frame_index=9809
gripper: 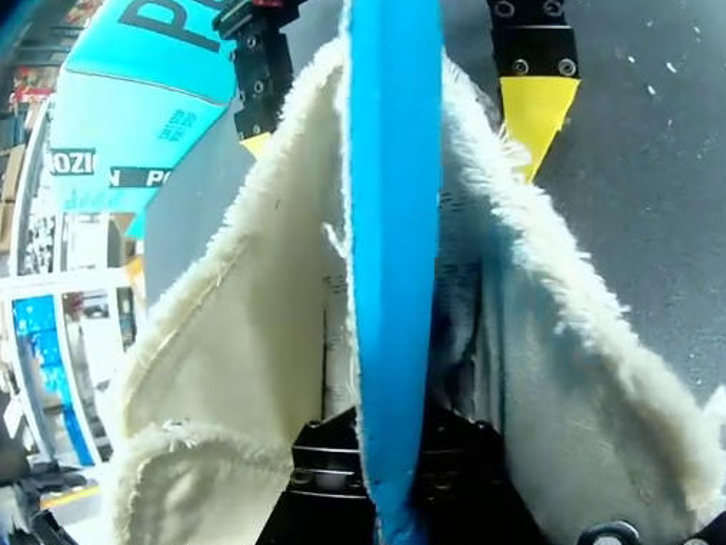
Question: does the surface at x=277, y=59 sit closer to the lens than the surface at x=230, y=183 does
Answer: yes

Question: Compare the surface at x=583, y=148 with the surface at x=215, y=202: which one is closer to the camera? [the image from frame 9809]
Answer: The surface at x=583, y=148 is closest.

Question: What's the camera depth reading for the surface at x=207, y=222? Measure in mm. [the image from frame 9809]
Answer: The surface at x=207, y=222 sits about 198 mm away.

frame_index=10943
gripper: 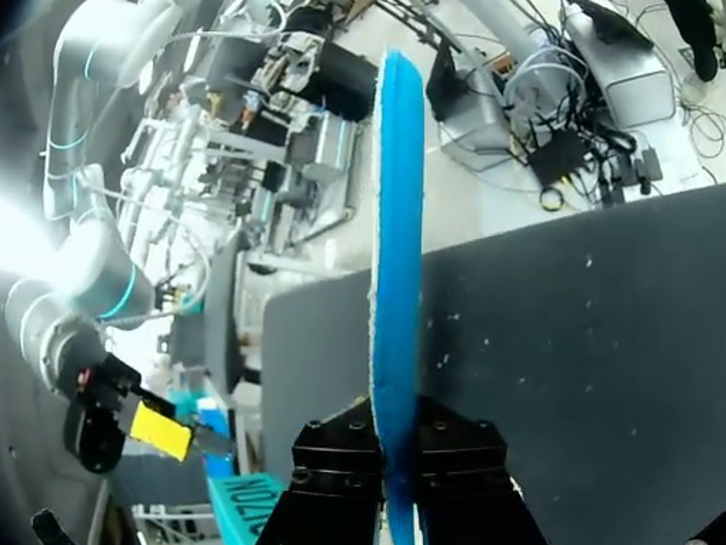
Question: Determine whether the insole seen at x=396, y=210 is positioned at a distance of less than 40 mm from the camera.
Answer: no

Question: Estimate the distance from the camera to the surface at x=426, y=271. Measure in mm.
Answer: Maybe 295 mm.

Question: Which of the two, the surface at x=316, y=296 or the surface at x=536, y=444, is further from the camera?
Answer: My answer is the surface at x=316, y=296.

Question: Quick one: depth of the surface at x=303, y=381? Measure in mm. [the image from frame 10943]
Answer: 478 mm, roughly.

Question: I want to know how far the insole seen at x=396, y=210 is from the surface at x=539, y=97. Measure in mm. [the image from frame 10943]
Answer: That's roughly 1002 mm.

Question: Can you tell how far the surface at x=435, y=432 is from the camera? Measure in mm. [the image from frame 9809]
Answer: Depth: 74 mm.

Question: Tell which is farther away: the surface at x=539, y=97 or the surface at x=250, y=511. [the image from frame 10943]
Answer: The surface at x=539, y=97, it's more distant.

